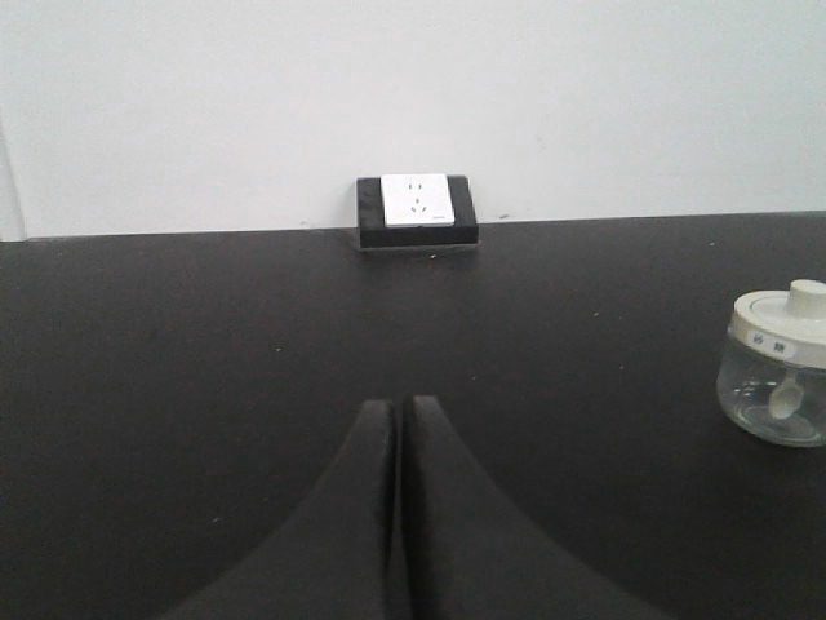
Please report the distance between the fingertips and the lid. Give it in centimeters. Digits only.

36.1

